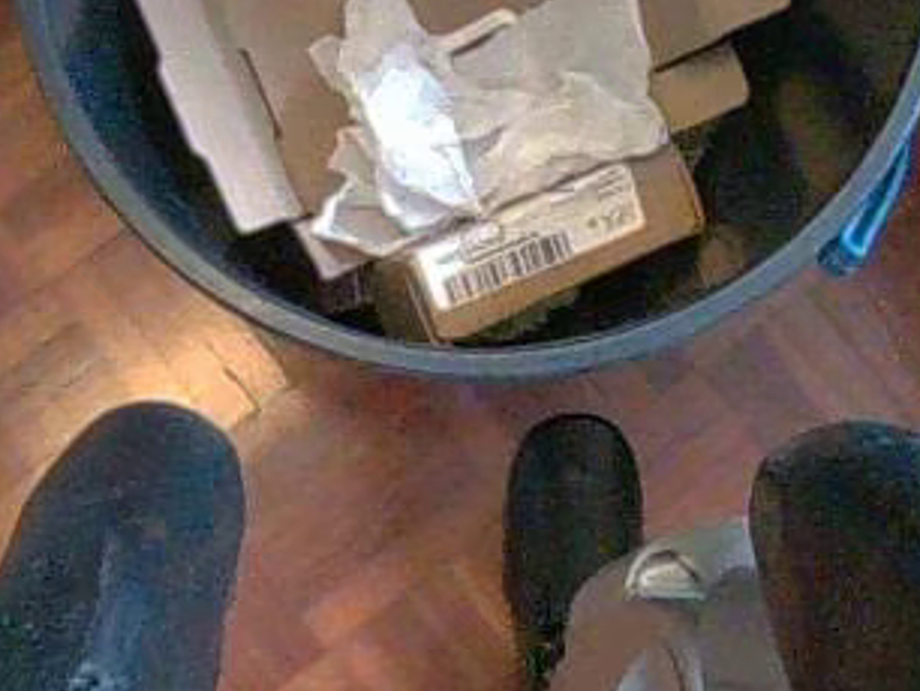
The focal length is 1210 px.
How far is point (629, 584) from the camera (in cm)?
38.6
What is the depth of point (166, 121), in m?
0.46
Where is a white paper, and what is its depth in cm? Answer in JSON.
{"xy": [509, 106], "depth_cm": 50.6}
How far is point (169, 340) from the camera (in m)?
0.67
